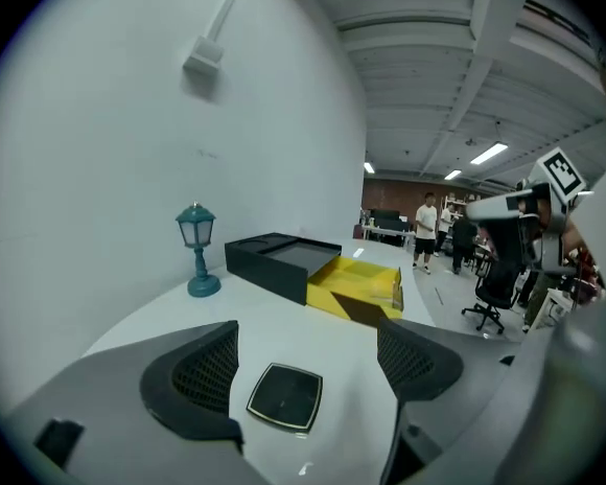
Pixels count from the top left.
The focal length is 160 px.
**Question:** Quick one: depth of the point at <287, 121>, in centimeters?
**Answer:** Roughly 55.5 cm

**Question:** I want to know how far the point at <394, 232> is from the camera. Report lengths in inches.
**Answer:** Roughly 130.4 in

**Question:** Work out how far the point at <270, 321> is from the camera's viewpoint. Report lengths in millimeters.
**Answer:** Roughly 248 mm

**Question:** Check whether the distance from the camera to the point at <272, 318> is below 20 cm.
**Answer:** Nope

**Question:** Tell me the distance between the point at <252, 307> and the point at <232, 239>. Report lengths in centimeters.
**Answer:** Roughly 25.6 cm

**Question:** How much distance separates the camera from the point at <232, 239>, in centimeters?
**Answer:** Roughly 46.2 cm

